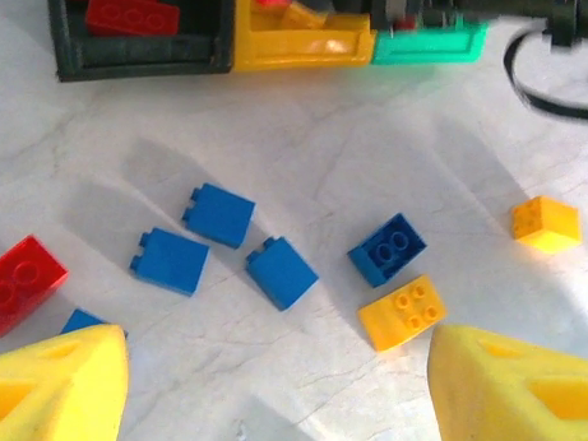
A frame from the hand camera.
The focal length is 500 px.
Seen from the camera, which direction should I sweep my arm to get from the blue brick at (x=283, y=275) over to the yellow lego at (x=397, y=318): right or left?

right

If you tore the picture into two strips with a vertical tear separating the blue brick at (x=283, y=275) from the yellow lego at (x=397, y=318), which strip would the yellow lego at (x=397, y=318) be on, the left or right strip?

right

